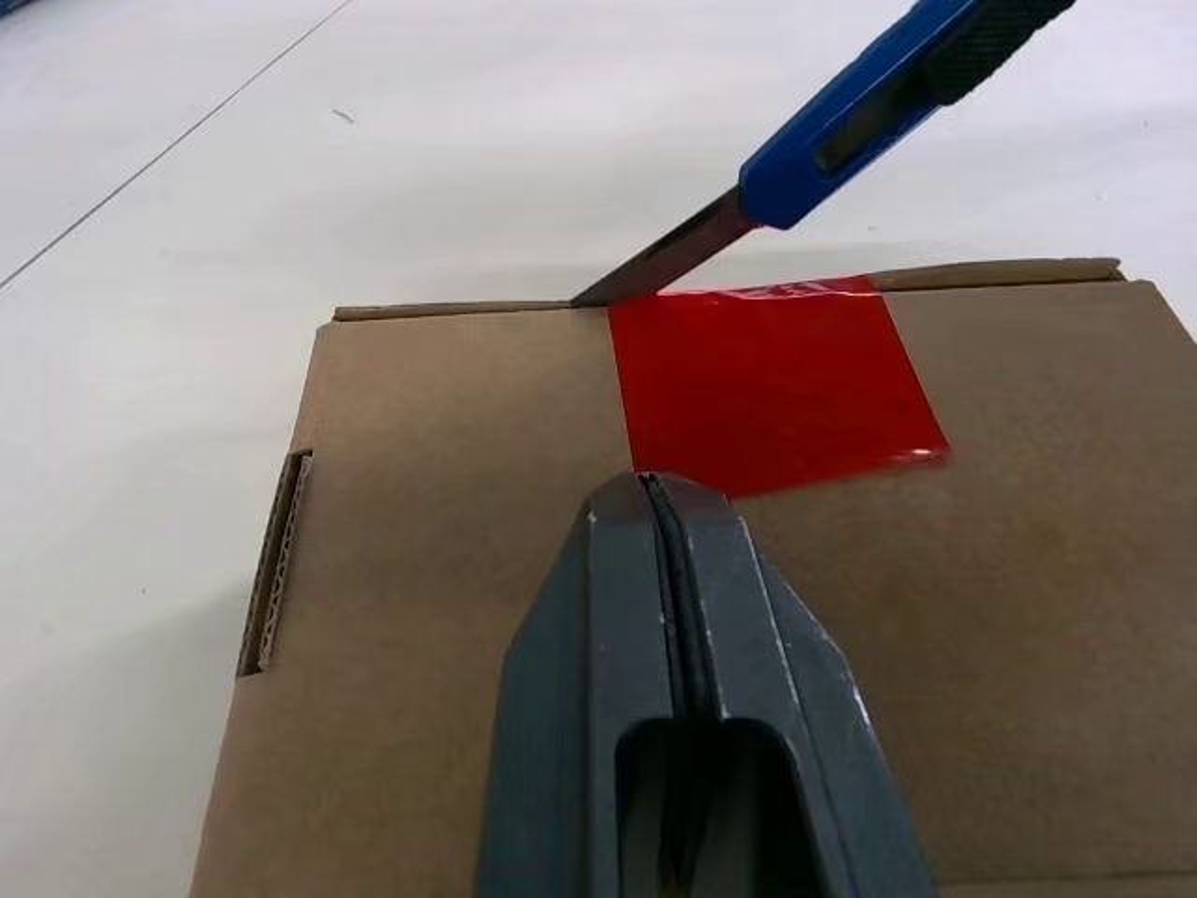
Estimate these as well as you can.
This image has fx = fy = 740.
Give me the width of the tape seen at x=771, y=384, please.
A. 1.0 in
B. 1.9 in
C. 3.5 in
B. 1.9 in
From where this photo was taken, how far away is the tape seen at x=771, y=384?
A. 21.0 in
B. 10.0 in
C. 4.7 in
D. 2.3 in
C. 4.7 in
